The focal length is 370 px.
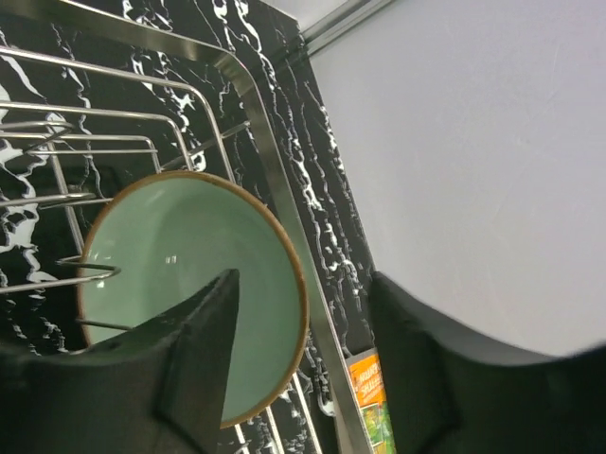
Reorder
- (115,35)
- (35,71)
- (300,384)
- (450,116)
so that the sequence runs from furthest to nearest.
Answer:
(450,116) > (300,384) > (35,71) > (115,35)

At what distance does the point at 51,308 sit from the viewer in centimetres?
20.4

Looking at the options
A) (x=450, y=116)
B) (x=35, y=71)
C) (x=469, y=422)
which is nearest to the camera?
(x=469, y=422)

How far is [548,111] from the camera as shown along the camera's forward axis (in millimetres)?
429

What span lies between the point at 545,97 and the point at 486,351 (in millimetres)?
470

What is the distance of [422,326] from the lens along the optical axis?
0.286 feet

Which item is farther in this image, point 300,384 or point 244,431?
point 300,384

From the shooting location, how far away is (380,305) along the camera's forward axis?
12.5cm

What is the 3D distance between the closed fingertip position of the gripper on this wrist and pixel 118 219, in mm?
98

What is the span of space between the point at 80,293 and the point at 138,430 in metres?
0.15

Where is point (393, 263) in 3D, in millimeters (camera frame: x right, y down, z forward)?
(131, 49, 561)

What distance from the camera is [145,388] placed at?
0.06m

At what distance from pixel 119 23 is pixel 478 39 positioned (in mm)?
444

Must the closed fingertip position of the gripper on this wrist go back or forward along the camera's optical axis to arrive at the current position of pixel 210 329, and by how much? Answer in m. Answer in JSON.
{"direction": "back", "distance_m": 0.045}

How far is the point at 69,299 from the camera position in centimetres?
21.3

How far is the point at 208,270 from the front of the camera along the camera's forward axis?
6.94 inches

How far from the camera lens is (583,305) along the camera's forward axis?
0.44m

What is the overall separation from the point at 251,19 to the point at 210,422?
0.45 meters

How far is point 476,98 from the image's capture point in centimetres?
46.7

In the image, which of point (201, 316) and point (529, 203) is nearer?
point (201, 316)

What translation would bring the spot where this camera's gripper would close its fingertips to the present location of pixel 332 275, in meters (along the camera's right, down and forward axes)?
(0.032, 0.032, 0.281)

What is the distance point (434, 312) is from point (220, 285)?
2.64 inches

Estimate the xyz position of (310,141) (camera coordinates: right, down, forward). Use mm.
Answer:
(4, -112, 465)

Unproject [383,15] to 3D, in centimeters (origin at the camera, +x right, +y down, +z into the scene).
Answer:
(10.6, -29.9, 51.0)

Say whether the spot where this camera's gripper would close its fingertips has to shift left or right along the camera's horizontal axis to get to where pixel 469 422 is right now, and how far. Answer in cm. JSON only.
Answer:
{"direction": "right", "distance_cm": 2.8}

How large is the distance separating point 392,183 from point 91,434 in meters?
0.52
